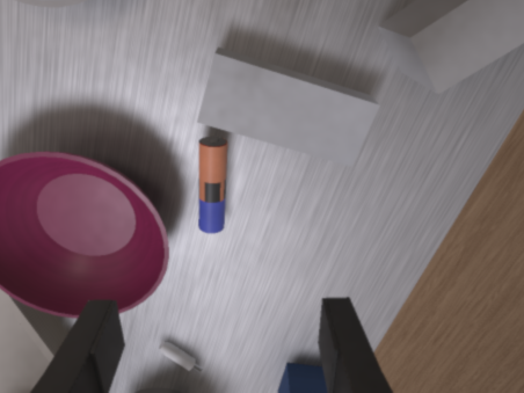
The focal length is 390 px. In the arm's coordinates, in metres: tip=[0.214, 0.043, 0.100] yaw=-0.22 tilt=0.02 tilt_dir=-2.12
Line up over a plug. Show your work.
Plug: pixel (179, 356)
Where the gripper would land: (235, 152)
Error right in the image ≈ -0.053 m
Error up in the image ≈ -0.188 m
Image right, in the arm's axes = (cos(yaw), sin(yaw)) = (cos(-0.22), sin(-0.22)) = (0.976, -0.218)
Image up, in the arm's axes = (-sin(yaw), cos(yaw)) = (0.218, 0.976)
Move = error right × image right + error up × image up = -0.053 × (0.976, -0.218) + (-0.188) × (0.218, 0.976) = (-0.093, -0.172) m
Target = tip + move = (0.214, 0.043) + (-0.093, -0.172) = (0.121, -0.129) m
Distance to move = √((-0.093)² + (-0.172)²) = 0.196 m
Lined up already (within 0.02 m)? 0.196 ≥ 0.02, so no
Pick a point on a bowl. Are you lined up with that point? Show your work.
Bowl: pixel (64, 233)
Where the gripper would land: (235, 152)
Error right in the image ≈ -0.126 m
Error up in the image ≈ -0.062 m
Image right, in the arm's axes = (cos(yaw), sin(yaw)) = (cos(-0.22), sin(-0.22)) = (0.976, -0.218)
Image up, in the arm's axes = (-sin(yaw), cos(yaw)) = (0.218, 0.976)
Move = error right × image right + error up × image up = -0.126 × (0.976, -0.218) + (-0.062) × (0.218, 0.976) = (-0.136, -0.033) m
Target = tip + move = (0.214, 0.043) + (-0.136, -0.033) = (0.078, 0.010) m
Distance to move = √((-0.136)² + (-0.033)²) = 0.140 m
Lined up (within 0.02 m)? 0.140 ≥ 0.02, so no
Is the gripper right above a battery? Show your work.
Battery: pixel (212, 183)
Where the gripper would land: (235, 152)
Error right in the image ≈ -0.015 m
Error up in the image ≈ -0.015 m
Image right, in the arm's axes = (cos(yaw), sin(yaw)) = (cos(-0.22), sin(-0.22)) = (0.976, -0.218)
Image up, in the arm's axes = (-sin(yaw), cos(yaw)) = (0.218, 0.976)
Move = error right × image right + error up × image up = -0.015 × (0.976, -0.218) + (-0.015) × (0.218, 0.976) = (-0.018, -0.011) m
Target = tip + move = (0.214, 0.043) + (-0.018, -0.011) = (0.196, 0.032) m
Distance to move = √((-0.018)² + (-0.011)²) = 0.021 m
Lined up (within 0.02 m)? 0.021 ≥ 0.02, so no
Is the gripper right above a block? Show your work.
Block: pixel (285, 108)
Where the gripper would land: (235, 152)
Error right in the image ≈ 0.030 m
Error up in the image ≈ 0.036 m
Image right, in the arm's axes = (cos(yaw), sin(yaw)) = (cos(-0.22), sin(-0.22)) = (0.976, -0.218)
Image up, in the arm's axes = (-sin(yaw), cos(yaw)) = (0.218, 0.976)
Move = error right × image right + error up × image up = 0.030 × (0.976, -0.218) + 0.036 × (0.218, 0.976) = (0.037, 0.029) m
Target = tip + move = (0.214, 0.043) + (0.037, 0.029) = (0.251, 0.072) m
Distance to move = √(0.037² + 0.029²) = 0.047 m
Lined up (within 0.02 m)? 0.047 ≥ 0.02, so no
